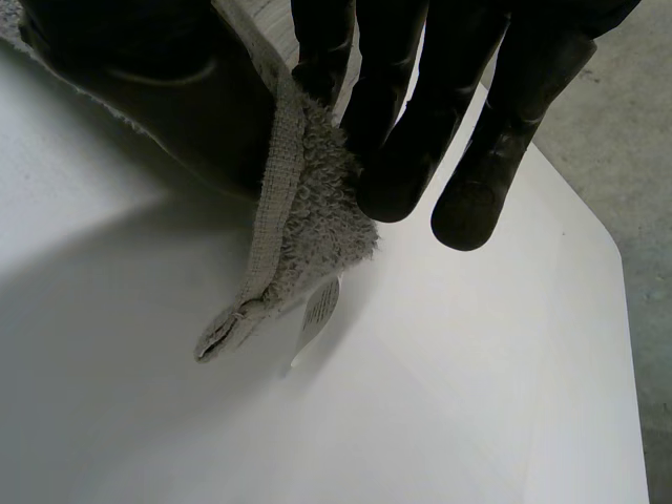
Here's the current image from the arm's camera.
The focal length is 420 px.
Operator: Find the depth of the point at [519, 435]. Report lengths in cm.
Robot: 24
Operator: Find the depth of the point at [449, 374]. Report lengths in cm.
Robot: 22
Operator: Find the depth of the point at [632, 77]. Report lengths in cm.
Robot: 54
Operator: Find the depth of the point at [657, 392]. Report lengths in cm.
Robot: 71
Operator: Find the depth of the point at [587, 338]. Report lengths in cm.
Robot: 37
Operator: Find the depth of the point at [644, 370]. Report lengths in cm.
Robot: 71
